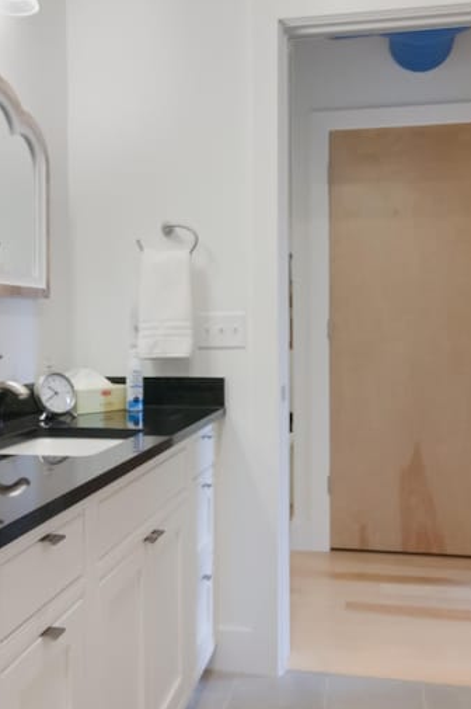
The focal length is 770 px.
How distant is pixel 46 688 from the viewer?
47.2 inches

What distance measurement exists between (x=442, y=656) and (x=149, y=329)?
1.47 meters

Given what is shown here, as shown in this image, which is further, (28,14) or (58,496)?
(28,14)

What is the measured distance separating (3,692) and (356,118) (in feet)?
10.5

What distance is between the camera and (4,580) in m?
1.05

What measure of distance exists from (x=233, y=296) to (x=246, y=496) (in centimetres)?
63

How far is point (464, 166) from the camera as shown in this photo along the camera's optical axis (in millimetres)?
3596

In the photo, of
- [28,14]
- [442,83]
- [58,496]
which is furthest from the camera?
[442,83]

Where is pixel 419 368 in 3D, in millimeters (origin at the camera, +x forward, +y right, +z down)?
(3660, 872, 66)

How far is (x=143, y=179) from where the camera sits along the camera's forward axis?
2.50 metres

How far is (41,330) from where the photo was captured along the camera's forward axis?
7.71 ft

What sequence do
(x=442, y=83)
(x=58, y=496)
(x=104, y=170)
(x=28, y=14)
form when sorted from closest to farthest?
(x=58, y=496), (x=28, y=14), (x=104, y=170), (x=442, y=83)

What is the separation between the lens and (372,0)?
91.1 inches

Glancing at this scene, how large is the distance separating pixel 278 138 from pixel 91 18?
745 mm

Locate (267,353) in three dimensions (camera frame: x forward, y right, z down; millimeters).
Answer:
(2424, 99, -5)

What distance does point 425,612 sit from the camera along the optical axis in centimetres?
299

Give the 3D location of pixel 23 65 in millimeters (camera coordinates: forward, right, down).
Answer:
(2214, -615, -836)

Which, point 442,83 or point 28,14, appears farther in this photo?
point 442,83

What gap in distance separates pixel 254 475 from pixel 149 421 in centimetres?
47

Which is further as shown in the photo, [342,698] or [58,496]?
[342,698]

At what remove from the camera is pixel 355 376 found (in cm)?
371

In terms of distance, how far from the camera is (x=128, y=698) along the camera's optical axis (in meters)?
1.57

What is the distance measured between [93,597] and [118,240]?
4.61 feet
